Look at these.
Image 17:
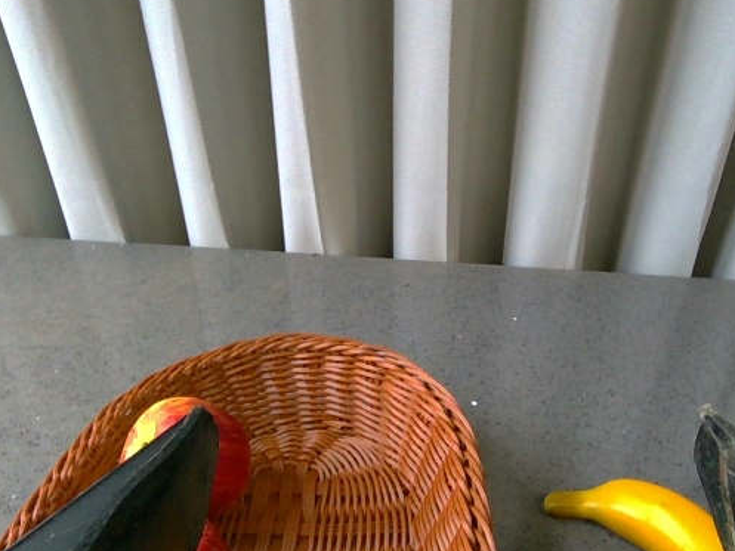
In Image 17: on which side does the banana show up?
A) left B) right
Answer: B
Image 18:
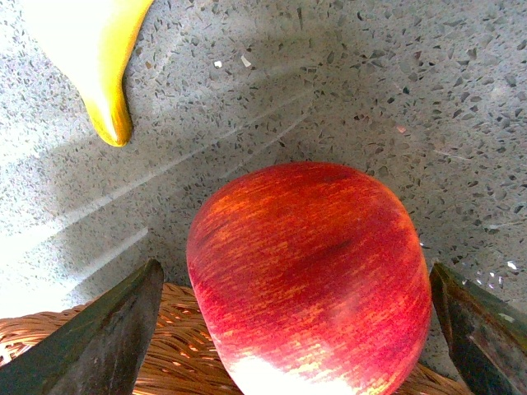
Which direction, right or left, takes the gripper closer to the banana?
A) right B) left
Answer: B
